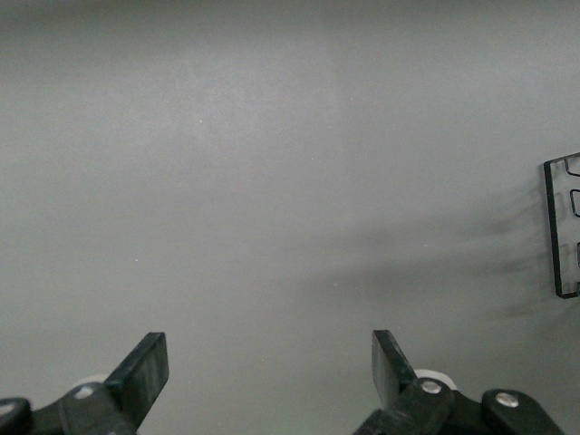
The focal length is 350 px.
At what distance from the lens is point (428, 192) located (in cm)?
54.8

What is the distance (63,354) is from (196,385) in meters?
0.24

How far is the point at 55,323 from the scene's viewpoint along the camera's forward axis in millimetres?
602

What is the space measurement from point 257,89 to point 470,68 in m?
0.32

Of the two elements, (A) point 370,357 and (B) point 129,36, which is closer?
(B) point 129,36

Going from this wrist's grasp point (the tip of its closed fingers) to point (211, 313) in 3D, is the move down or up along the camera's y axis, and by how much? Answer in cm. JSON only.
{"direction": "down", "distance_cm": 9.3}

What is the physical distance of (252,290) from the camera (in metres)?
0.58

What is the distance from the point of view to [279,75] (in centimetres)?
52.0

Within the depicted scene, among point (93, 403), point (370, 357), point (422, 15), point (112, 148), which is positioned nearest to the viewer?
point (93, 403)

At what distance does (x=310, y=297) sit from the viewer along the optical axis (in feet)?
1.92

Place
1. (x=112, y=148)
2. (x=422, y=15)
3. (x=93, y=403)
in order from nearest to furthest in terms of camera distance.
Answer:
(x=93, y=403), (x=422, y=15), (x=112, y=148)

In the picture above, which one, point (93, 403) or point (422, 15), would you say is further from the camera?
point (422, 15)

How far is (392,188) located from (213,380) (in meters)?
0.45

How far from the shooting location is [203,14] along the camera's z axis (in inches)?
19.95

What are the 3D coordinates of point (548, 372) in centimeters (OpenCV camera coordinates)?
(44.1, 26.0, 60.0)

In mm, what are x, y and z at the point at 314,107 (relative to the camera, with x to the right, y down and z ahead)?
(32, -171, 527)

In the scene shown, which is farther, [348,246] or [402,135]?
[348,246]

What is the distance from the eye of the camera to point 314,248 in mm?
568

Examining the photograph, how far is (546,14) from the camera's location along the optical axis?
0.50 meters

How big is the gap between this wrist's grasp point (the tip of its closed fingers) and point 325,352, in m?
0.47

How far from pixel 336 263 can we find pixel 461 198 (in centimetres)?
22.1

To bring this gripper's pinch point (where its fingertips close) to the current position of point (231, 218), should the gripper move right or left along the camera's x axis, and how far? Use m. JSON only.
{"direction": "left", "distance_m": 0.088}

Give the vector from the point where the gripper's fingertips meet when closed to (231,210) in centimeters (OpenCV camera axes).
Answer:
(-8.7, -7.9, 39.5)

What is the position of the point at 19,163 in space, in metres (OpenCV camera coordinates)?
(-0.433, -0.092, 0.552)

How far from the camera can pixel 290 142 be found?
538mm

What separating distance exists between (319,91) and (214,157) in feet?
0.62

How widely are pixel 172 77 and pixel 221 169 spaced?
0.15 metres
